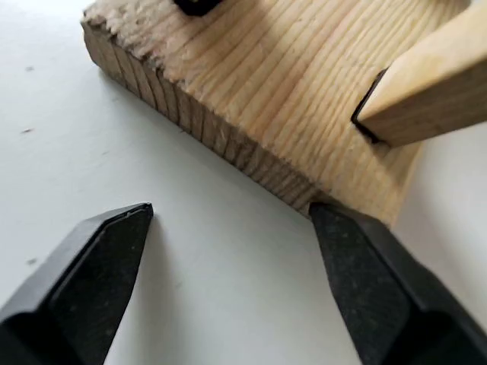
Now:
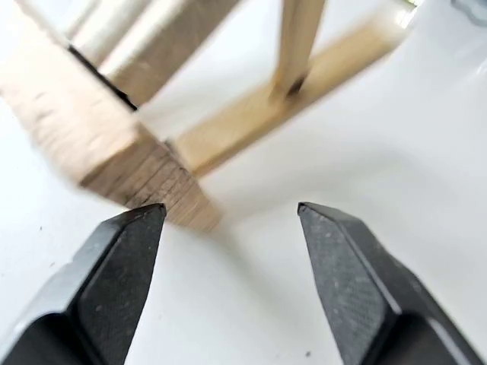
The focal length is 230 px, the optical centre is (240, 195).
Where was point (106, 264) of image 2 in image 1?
on the gripper
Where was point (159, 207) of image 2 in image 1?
on the gripper
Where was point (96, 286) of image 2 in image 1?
on the gripper
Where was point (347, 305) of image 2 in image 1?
on the gripper
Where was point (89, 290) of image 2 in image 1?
on the gripper
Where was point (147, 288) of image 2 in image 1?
on the gripper
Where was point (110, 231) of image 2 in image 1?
on the gripper
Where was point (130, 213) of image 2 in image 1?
on the gripper
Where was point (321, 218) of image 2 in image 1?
on the gripper
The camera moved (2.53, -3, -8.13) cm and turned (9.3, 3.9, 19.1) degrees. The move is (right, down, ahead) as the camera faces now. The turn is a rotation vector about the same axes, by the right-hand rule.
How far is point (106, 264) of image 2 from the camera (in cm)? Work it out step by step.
In image 1: it moves with the camera, so can't triangulate
Depth by eye: about 5.9 cm
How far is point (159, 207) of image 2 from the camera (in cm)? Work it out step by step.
In image 1: it moves with the camera, so can't triangulate
Depth by eye: about 10.0 cm
